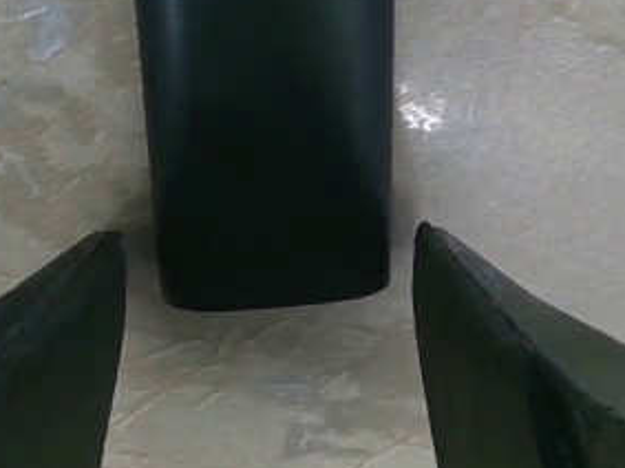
The distance between the lens and point 257,272 is 144 millimeters.
Taking depth into account, the black cover panel at 259,118 and point 73,215 are 38 millimeters apart.
The distance from the camera to the black cover panel at 259,118 is 132 millimeters.
